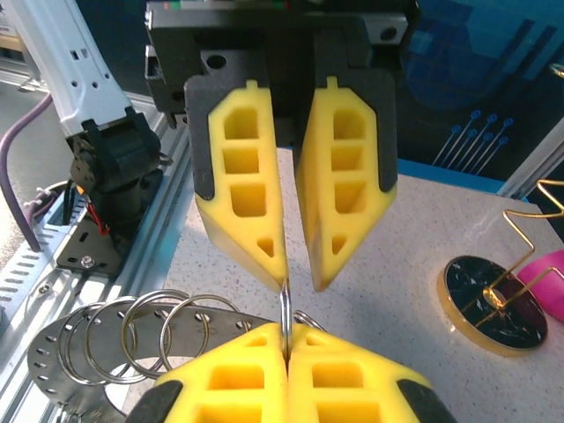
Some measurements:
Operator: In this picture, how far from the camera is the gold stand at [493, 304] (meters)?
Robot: 0.486 meters.
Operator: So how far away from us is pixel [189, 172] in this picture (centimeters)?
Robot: 56.8 centimeters.
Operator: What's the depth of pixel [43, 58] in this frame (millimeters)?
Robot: 320 millimeters.
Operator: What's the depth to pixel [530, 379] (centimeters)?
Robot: 43.8 centimeters.
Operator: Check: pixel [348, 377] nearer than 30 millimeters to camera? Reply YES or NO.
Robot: NO.
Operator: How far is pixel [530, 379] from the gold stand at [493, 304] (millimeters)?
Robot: 98 millimeters.
